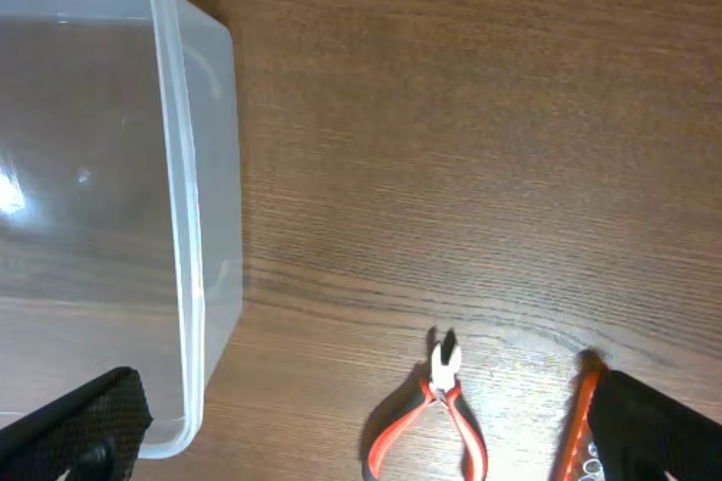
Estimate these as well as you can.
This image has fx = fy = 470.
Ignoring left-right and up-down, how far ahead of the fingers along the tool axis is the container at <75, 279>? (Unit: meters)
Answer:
0.162 m
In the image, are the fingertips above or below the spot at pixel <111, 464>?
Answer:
above
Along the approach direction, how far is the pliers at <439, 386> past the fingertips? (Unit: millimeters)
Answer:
137 mm
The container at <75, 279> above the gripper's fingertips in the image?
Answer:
yes
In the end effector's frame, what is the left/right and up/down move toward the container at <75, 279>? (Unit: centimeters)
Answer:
left 17.2 cm, down 7.4 cm
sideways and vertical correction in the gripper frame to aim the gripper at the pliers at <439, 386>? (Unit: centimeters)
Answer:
right 4.4 cm, down 13.2 cm
